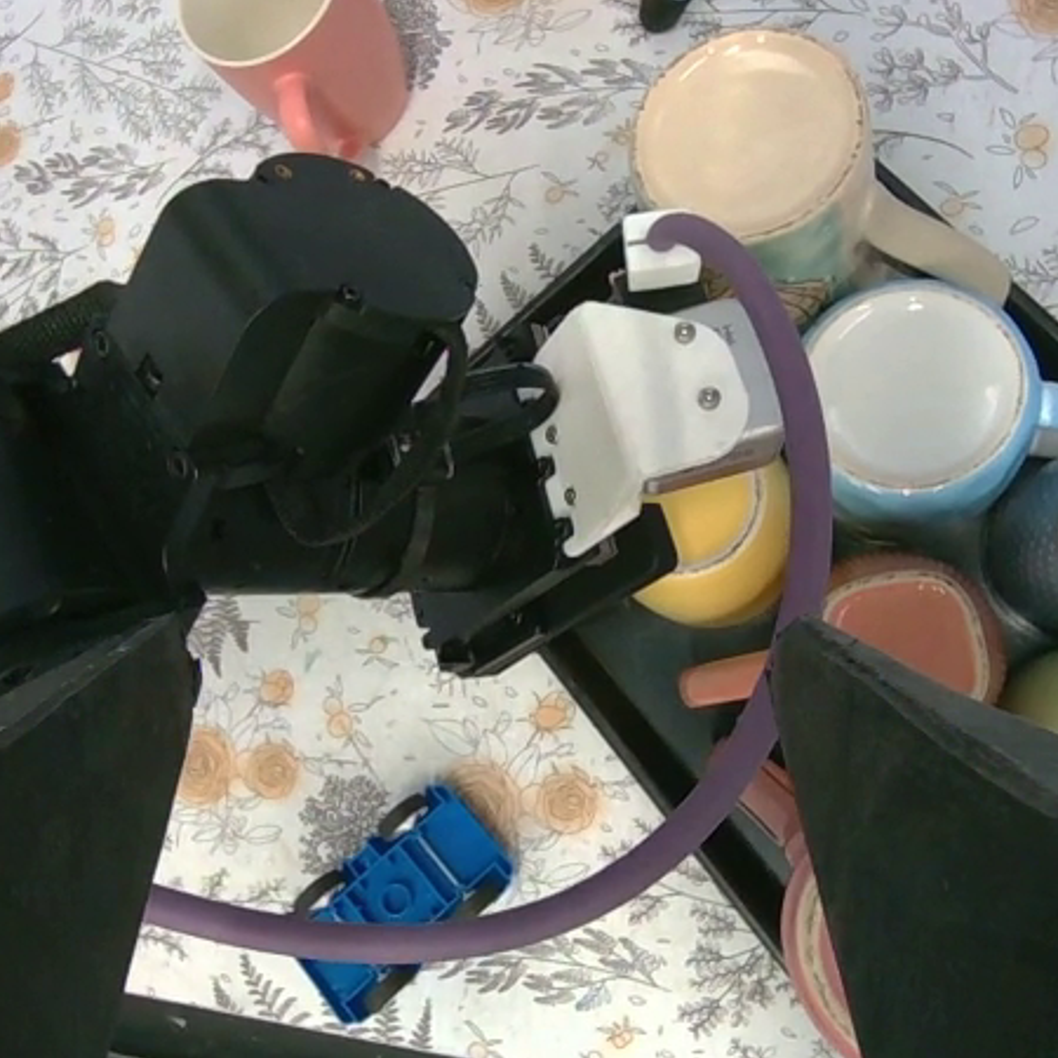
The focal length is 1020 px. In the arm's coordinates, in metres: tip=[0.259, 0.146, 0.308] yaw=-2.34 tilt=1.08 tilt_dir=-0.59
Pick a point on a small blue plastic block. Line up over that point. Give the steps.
Small blue plastic block: at (414, 873)
Going straight down, the gripper lands at: (704, 672)
Offset right in the image ≈ -0.133 m
Offset up in the image ≈ -0.083 m
Image right, in the arm's axes = (cos(yaw), sin(yaw)) = (cos(-2.34), sin(-2.34)) = (-0.696, -0.718)
Image up, in the arm's axes = (-sin(yaw), cos(yaw)) = (0.718, -0.696)
Move = offset right × image right + offset up × image up = -0.133 × (-0.696, -0.718) + (-0.083) × (0.718, -0.696) = (0.033, 0.153) m
Target = tip + move = (0.259, 0.146) + (0.033, 0.153) = (0.292, 0.299) m
Length of the move = √(0.033² + 0.153²) = 0.157 m
Lined up already (within 0.02 m)? 0.157 ≥ 0.02, so no
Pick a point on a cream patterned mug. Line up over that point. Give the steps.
Cream patterned mug: at (755, 156)
Going straight down, the gripper lands at: (704, 672)
Offset right in the image ≈ 0.033 m
Offset up in the image ≈ 0.159 m
Image right, in the arm's axes = (cos(yaw), sin(yaw)) = (cos(-2.34), sin(-2.34)) = (-0.696, -0.718)
Image up, in the arm's axes = (-sin(yaw), cos(yaw)) = (0.718, -0.696)
Move = offset right × image right + offset up × image up = 0.033 × (-0.696, -0.718) + 0.159 × (0.718, -0.696) = (0.091, -0.134) m
Target = tip + move = (0.259, 0.146) + (0.091, -0.134) = (0.350, 0.012) m
Length of the move = √(0.091² + (-0.134)²) = 0.162 m
Lined up already (within 0.02 m)? 0.162 ≥ 0.02, so no
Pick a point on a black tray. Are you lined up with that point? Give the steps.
Black tray: at (624, 657)
Going straight down, the gripper lands at: (704, 672)
Offset right in the image ≈ -0.043 m
Offset up in the image ≈ 0.008 m
Image right, in the arm's axes = (cos(yaw), sin(yaw)) = (cos(-2.34), sin(-2.34)) = (-0.696, -0.718)
Image up, in the arm's axes = (-sin(yaw), cos(yaw)) = (0.718, -0.696)
Move = offset right × image right + offset up × image up = -0.043 × (-0.696, -0.718) + 0.008 × (0.718, -0.696) = (0.036, 0.025) m
Target = tip + move = (0.259, 0.146) + (0.036, 0.025) = (0.295, 0.171) m
Length of the move = √(0.036² + 0.025²) = 0.044 m
Lined up (within 0.02 m)? 0.044 ≥ 0.02, so no
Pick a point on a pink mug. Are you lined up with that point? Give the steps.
Pink mug: at (278, 57)
Going straight down, the gripper lands at: (704, 672)
Offset right in the image ≈ -0.161 m
Offset up in the image ≈ 0.259 m
Image right, in the arm's axes = (cos(yaw), sin(yaw)) = (cos(-2.34), sin(-2.34)) = (-0.696, -0.718)
Image up, in the arm's axes = (-sin(yaw), cos(yaw)) = (0.718, -0.696)
Move = offset right × image right + offset up × image up = -0.161 × (-0.696, -0.718) + 0.259 × (0.718, -0.696) = (0.298, -0.065) m
Target = tip + move = (0.259, 0.146) + (0.298, -0.065) = (0.557, 0.081) m
Length of the move = √(0.298² + (-0.065)²) = 0.305 m
Lined up (within 0.02 m)? 0.305 ≥ 0.02, so no
